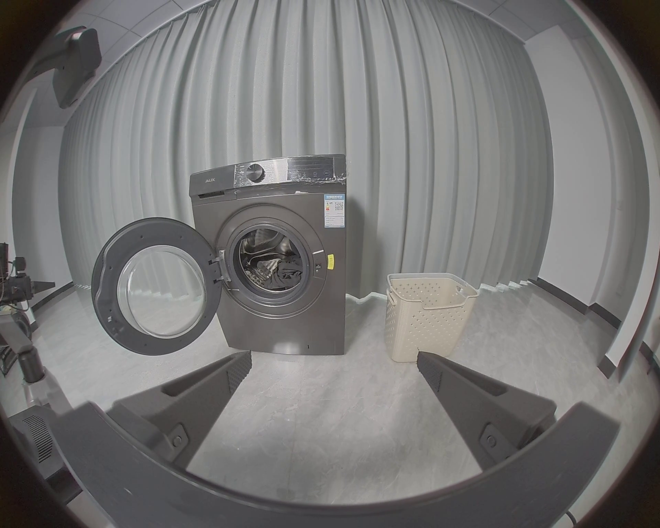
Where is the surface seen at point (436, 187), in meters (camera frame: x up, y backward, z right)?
(0.515, -1.048, 0.719)

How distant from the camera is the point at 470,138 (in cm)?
88.1

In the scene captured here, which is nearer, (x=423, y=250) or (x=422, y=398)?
(x=422, y=398)

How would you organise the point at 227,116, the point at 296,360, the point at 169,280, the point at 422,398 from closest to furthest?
the point at 422,398, the point at 296,360, the point at 227,116, the point at 169,280

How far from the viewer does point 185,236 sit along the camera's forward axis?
0.482 meters

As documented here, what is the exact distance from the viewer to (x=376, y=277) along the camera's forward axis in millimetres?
1285

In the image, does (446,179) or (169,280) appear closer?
(446,179)

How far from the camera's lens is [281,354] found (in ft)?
2.627

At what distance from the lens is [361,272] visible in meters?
1.196

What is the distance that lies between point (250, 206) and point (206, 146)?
86.6cm

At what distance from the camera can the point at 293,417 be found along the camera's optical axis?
0.506m

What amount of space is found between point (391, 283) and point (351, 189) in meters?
0.635

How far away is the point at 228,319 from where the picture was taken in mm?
729

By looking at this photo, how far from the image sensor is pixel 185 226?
48.1 centimetres

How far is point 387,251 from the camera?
1205 mm

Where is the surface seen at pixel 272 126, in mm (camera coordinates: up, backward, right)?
(838, -896, -354)

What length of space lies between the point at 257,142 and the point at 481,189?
1.577m

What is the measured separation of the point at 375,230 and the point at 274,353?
955mm

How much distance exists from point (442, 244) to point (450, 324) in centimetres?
72.4

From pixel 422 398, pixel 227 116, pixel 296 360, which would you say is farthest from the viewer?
pixel 227 116

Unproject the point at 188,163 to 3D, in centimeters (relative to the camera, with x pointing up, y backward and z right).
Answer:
(69.1, -91.8, -97.2)

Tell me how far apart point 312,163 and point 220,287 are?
1.834 ft

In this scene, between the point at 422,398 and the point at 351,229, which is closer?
the point at 422,398
